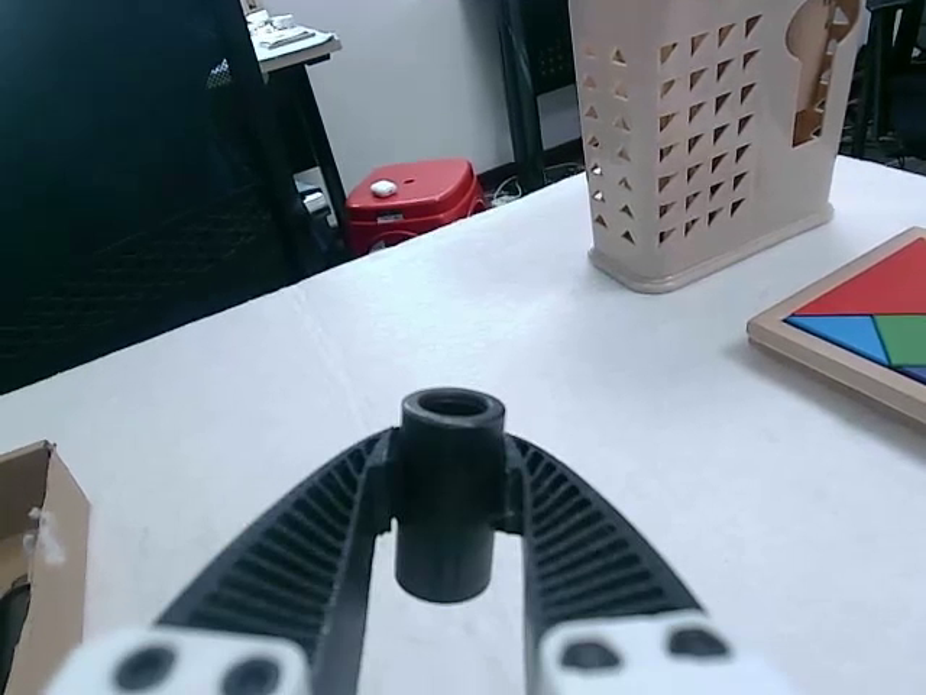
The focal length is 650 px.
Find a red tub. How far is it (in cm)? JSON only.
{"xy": [408, 193], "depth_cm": 119.1}
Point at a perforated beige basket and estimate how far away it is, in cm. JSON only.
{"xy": [705, 138], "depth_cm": 29.2}
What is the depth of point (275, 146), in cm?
71.1
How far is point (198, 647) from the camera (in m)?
0.07
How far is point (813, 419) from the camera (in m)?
0.25
